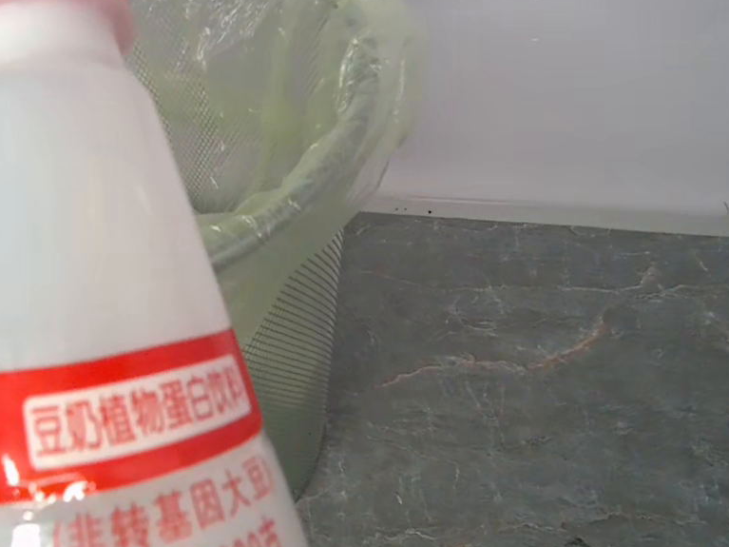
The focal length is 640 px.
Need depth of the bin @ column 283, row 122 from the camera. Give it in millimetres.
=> The depth of the bin @ column 283, row 122 is 385mm.
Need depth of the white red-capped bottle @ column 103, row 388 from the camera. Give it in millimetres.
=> The depth of the white red-capped bottle @ column 103, row 388 is 63mm.
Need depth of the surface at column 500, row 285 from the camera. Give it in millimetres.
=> The depth of the surface at column 500, row 285 is 612mm.
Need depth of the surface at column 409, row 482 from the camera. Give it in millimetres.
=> The depth of the surface at column 409, row 482 is 482mm.
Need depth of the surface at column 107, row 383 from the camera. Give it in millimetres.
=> The depth of the surface at column 107, row 383 is 64mm.
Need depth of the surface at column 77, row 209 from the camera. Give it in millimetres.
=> The depth of the surface at column 77, row 209 is 69mm.
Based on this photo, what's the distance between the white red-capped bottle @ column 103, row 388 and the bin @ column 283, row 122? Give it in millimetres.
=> Going straight from the white red-capped bottle @ column 103, row 388 to the bin @ column 283, row 122 covers 336mm.
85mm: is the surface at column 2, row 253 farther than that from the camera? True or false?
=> false
